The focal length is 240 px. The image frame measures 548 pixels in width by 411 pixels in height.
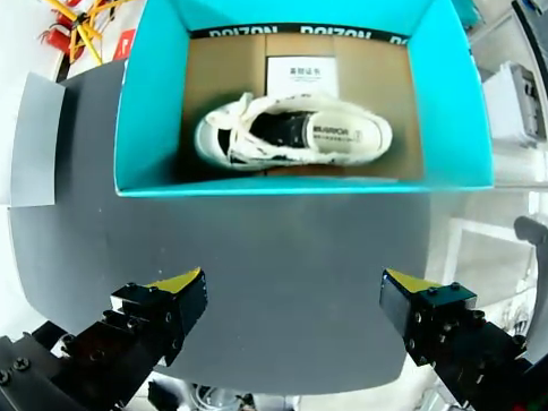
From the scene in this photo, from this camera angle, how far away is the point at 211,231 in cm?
36.3

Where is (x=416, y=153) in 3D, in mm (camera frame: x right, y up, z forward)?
(220, 79, 319)

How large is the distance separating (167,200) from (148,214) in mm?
45

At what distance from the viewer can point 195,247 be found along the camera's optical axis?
367 millimetres

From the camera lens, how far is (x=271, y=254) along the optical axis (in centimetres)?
35.8

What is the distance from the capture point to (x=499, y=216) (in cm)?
34.5

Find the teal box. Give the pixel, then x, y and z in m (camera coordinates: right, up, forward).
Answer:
[148,92], at (-0.161, 0.138, 0.247)

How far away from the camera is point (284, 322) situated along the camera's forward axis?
1.200ft

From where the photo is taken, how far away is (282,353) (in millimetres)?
371

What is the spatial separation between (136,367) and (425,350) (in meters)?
0.10

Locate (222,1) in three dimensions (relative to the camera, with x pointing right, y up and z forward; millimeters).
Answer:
(-83, 290, 247)

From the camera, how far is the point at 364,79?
321mm

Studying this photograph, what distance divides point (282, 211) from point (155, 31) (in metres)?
0.32

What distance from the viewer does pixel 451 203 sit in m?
0.34

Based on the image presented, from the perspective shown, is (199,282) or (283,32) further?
(283,32)

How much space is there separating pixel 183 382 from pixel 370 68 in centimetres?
71.8

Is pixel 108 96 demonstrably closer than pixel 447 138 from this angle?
No

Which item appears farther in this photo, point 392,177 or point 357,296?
point 357,296
